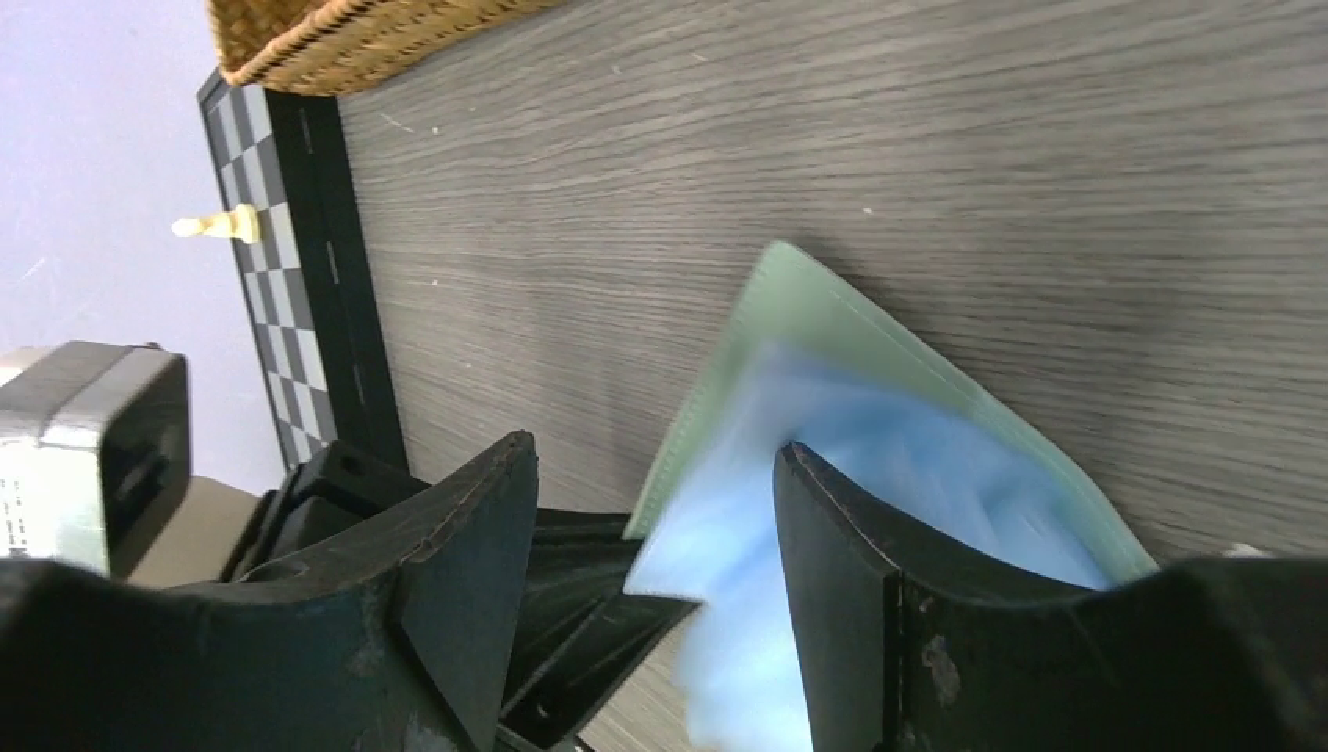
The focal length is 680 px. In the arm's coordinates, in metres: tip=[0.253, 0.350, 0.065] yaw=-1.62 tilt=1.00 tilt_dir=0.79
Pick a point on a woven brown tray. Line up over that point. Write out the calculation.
Woven brown tray: at (320, 47)
Where the gripper would land: (771, 416)
Offset right in the picture ≈ -0.179 m
Offset up in the picture ≈ 0.104 m
Picture right, in the arm's axes = (cos(yaw), sin(yaw)) = (cos(-1.62), sin(-1.62)) = (-0.049, -0.999)
Picture up, in the arm's axes = (-sin(yaw), cos(yaw)) = (0.999, -0.049)
Move = offset right · picture right + offset up · picture up = -0.179 · (-0.049, -0.999) + 0.104 · (0.999, -0.049) = (0.113, 0.174) m
Goal = tip + move = (0.253, 0.350) + (0.113, 0.174) = (0.366, 0.524) m
Distance to move = √(0.113² + 0.174²) = 0.207 m
Lined up before moving (within 0.02 m)? 0.207 ≥ 0.02, so no
